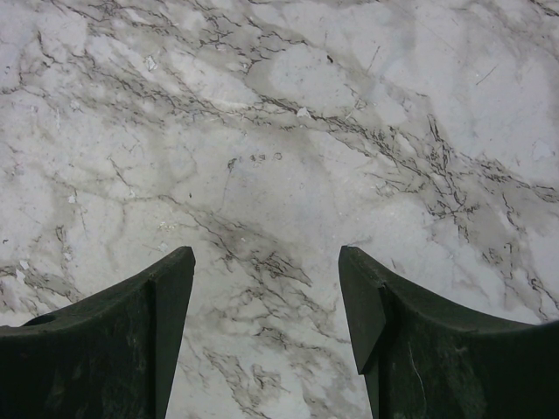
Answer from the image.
estimated depth of point (x=338, y=401):
270 mm
point (x=200, y=253) depth from viewpoint:
269 mm
sensor-to-point (x=390, y=279) distance:
102 mm
